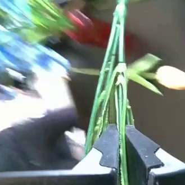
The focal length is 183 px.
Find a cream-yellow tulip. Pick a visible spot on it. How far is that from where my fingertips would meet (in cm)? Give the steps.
Where the fingertips would meet: pixel (124, 132), depth ≈ 10.9 cm
Cream-yellow tulip: pixel (174, 77), depth ≈ 34.0 cm
Ahead = object depth - fingertip depth = 34.0 - 10.9 = 23.1 cm
Right of the fingertips ≈ 11.5 cm
Down from the fingertips ≈ -6.2 cm
Straight-line distance = sqrt(ahead^2 + right^2 + down^2) = sqrt(23.1^2 + 11.5^2 + (-6.2)^2) = 26.5 cm
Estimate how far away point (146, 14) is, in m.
0.37
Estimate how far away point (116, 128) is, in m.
0.10
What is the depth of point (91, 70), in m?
0.48
